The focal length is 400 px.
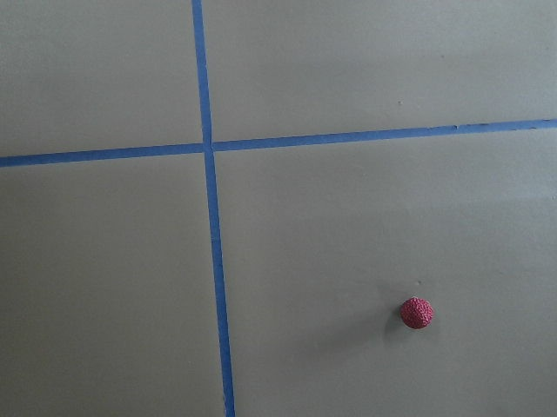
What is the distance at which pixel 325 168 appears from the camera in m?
0.421

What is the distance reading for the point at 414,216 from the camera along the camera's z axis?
42.6cm

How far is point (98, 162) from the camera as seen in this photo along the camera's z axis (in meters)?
0.403

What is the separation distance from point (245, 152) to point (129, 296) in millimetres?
184

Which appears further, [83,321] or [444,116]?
[444,116]

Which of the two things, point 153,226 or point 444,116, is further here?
point 444,116

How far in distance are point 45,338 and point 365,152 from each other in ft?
1.206

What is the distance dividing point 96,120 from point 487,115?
41.1cm

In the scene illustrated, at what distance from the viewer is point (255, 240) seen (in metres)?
0.411

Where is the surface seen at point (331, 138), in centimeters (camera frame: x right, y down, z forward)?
(5.5, -7.6, 42.3)

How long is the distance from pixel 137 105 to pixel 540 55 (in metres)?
0.440

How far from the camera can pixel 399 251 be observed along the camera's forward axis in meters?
0.423

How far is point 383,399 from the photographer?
1.355ft

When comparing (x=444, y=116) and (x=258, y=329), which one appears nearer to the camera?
(x=258, y=329)

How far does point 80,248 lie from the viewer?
0.397 metres

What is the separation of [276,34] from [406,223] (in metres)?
0.241

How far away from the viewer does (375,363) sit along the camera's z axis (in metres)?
0.414

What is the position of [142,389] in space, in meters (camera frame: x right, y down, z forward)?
(-0.133, 0.175, 0.394)

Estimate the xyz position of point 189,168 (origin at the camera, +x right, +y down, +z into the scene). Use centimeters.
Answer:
(-9.1, -4.3, 40.9)

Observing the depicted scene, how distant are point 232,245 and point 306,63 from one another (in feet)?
0.672

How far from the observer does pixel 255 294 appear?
40.8cm
